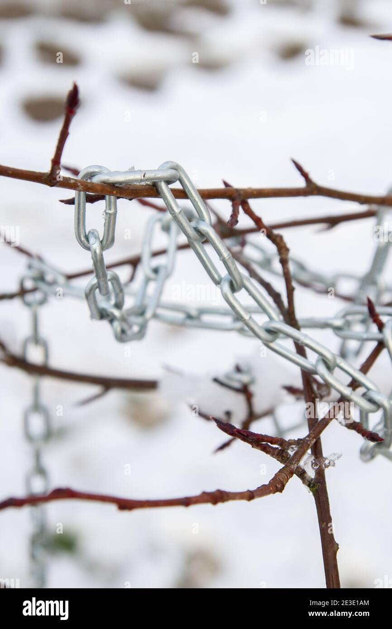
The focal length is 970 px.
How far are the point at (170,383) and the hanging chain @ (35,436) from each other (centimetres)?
11 centimetres
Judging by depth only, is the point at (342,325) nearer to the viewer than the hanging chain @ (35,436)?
yes
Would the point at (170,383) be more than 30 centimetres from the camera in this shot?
yes
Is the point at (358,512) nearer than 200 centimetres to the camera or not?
yes
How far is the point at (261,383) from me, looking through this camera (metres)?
0.72 metres
